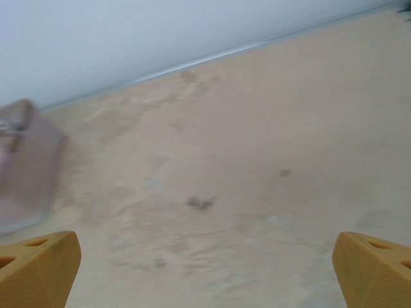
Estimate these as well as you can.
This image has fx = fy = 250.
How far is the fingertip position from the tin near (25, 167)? About 335 mm.
